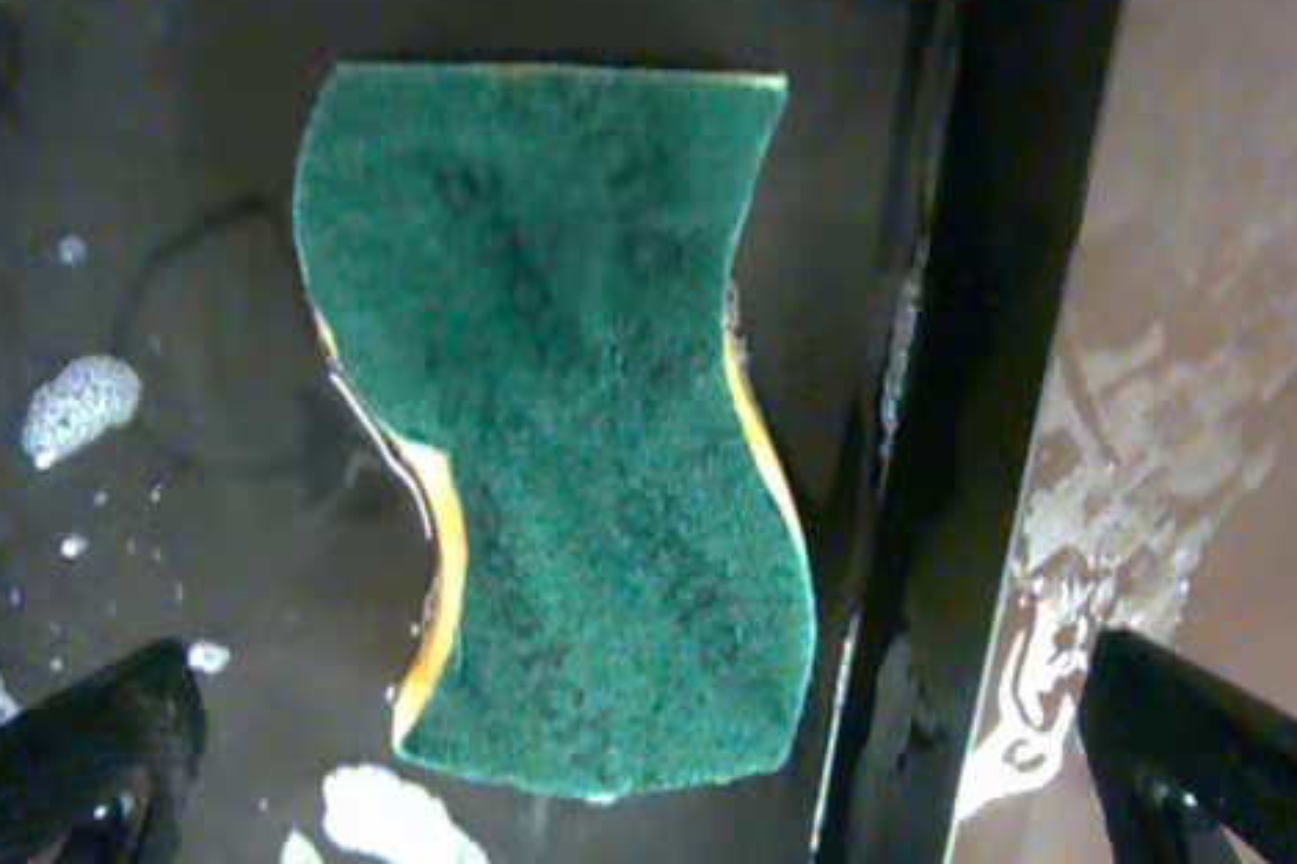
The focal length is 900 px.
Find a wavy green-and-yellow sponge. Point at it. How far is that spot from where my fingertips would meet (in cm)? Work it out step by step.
Where the fingertips would meet: at (641, 686), depth ≈ 9.5 cm
Wavy green-and-yellow sponge: at (564, 423), depth ≈ 13.4 cm
Forward = object depth - fingertip depth = 13.4 - 9.5 = 3.9 cm
Right of the fingertips ≈ -1.2 cm
Down from the fingertips ≈ -2.6 cm
Straight-line distance = √(forward² + right² + down²) = √(3.9² + (-1.2)² + (-2.6)²) = 4.8 cm
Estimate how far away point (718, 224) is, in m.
0.131
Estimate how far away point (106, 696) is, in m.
0.080
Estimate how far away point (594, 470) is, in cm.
13.6
